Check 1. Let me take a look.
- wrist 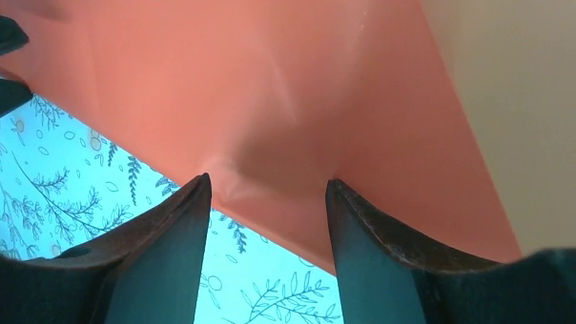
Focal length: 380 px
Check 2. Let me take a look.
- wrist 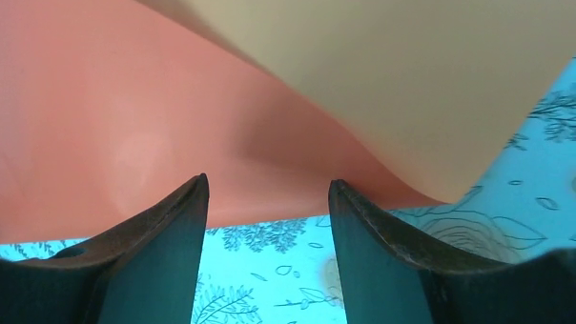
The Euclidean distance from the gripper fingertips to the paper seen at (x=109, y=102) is 4 inches.
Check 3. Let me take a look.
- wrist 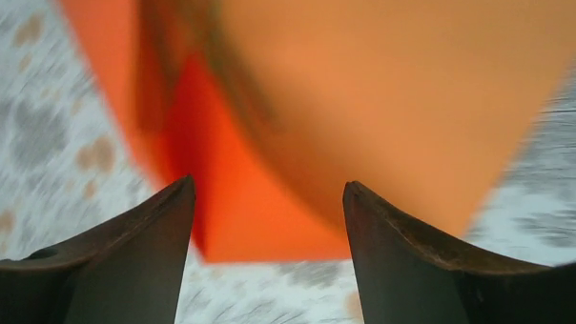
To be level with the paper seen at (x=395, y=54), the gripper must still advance 5 inches.
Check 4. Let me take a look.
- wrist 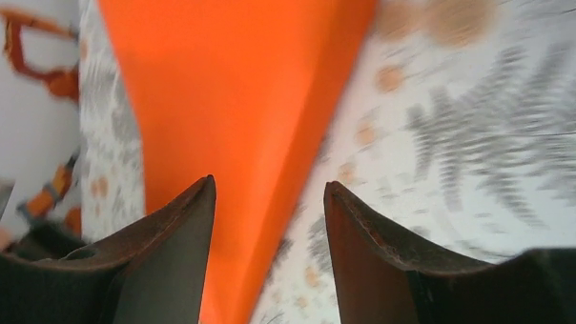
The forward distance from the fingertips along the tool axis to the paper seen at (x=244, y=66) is 5 inches.
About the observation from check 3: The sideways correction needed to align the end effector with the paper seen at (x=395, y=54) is 3 inches right.
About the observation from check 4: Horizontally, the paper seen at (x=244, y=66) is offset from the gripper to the left.
